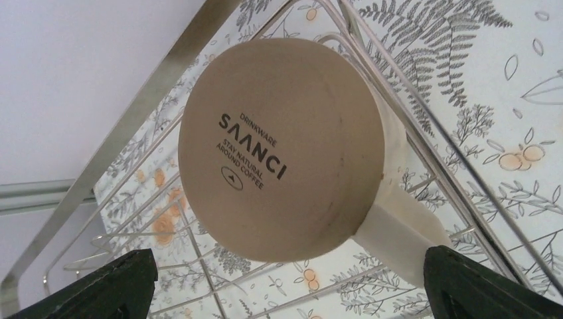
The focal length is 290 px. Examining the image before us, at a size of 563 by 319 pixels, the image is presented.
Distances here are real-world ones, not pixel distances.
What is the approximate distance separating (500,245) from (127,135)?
218 millimetres

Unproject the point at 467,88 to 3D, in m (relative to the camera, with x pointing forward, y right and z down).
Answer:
(0.161, 0.104, -0.040)

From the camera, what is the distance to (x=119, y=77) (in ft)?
1.006

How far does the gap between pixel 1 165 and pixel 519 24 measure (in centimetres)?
49.7

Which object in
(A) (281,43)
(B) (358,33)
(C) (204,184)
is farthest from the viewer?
(B) (358,33)

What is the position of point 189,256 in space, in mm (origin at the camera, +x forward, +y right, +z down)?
(297, -97, 102)

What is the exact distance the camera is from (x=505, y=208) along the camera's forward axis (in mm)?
153

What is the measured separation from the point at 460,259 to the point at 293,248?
0.053 metres

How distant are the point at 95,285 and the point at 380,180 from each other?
8.7 cm

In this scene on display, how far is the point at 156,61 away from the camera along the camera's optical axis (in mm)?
313

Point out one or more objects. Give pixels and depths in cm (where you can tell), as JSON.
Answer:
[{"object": "dish rack", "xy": [175, 119]}, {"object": "upside-down cream mug", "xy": [279, 146], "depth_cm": 10.3}]

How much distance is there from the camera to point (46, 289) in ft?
1.157

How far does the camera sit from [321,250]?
4.11 inches

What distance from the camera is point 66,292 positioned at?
0.064 meters

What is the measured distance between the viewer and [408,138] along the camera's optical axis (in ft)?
0.585

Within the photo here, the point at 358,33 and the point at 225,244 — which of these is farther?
the point at 358,33

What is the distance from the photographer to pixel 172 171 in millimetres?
308

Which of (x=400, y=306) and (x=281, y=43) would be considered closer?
(x=281, y=43)
